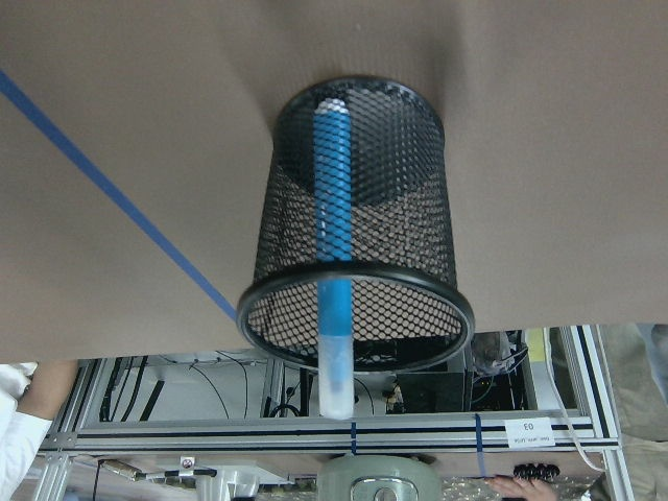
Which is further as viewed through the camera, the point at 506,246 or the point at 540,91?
the point at 506,246

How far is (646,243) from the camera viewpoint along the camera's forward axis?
0.298 metres

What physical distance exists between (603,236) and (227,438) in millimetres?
958

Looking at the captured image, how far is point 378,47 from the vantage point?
0.195 meters

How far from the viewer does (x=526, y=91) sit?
210mm

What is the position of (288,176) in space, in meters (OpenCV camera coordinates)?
(-0.019, -0.030, 0.200)

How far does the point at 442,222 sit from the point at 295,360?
0.096 meters

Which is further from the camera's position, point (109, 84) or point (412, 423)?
point (412, 423)

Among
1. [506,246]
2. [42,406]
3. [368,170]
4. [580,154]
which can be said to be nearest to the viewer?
[368,170]

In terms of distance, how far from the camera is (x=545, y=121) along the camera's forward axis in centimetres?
22.3

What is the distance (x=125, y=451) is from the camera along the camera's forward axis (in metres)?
1.109

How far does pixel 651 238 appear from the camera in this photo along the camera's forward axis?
294mm

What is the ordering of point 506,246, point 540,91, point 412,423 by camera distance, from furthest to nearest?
point 412,423 > point 506,246 > point 540,91

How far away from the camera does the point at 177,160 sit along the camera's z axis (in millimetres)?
254

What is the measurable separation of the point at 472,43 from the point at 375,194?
7.4 centimetres

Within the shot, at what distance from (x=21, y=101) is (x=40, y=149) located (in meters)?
0.032

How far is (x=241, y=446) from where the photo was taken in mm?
1038

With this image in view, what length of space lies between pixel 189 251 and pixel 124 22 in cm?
16.5

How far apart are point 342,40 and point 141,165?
0.433 ft

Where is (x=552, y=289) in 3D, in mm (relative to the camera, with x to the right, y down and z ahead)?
(159, 30, 349)

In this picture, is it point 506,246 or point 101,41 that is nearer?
point 101,41

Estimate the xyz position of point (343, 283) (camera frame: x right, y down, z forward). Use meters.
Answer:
(0.004, 0.013, 0.186)

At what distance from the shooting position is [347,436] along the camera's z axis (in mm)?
988
